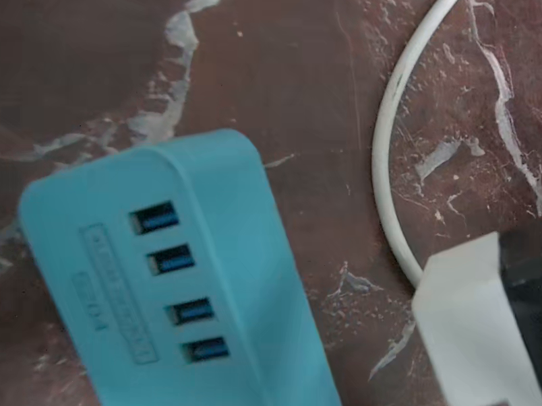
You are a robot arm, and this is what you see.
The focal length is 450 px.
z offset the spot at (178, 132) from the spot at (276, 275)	47 millimetres
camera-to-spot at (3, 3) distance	150 millimetres
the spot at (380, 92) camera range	198 millimetres
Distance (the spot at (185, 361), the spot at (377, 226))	106 millimetres
